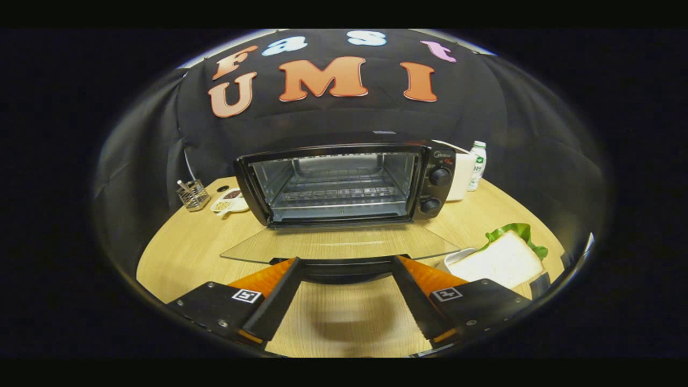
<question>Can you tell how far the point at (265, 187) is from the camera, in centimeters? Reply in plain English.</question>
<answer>From the lens, the point at (265, 187) is about 30.9cm away.</answer>
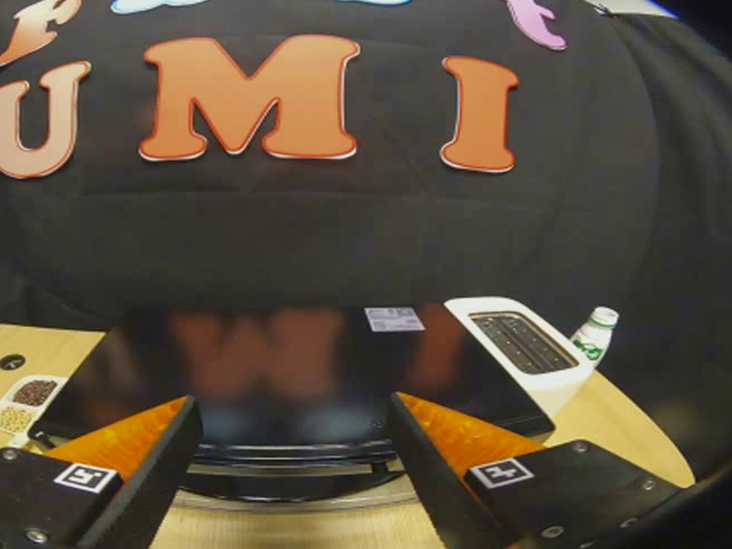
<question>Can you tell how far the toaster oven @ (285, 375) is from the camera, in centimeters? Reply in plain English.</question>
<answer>From the lens, the toaster oven @ (285, 375) is about 25.6cm away.</answer>
